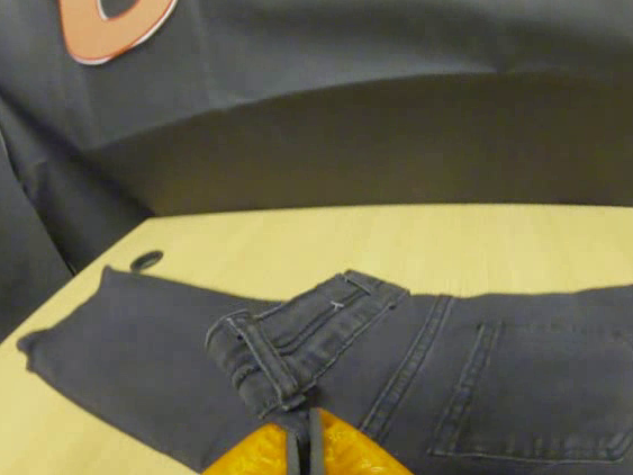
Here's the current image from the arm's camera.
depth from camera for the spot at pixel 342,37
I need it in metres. About 0.393m.
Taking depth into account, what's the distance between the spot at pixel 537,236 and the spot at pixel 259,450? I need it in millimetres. That's roughly 402mm.
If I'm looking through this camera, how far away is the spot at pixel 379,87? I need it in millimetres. Roughly 417mm from the viewpoint.
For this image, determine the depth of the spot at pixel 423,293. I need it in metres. Estimated at 0.333m.
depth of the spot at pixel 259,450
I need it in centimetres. 10.3cm or so.
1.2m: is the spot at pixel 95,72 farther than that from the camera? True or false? false
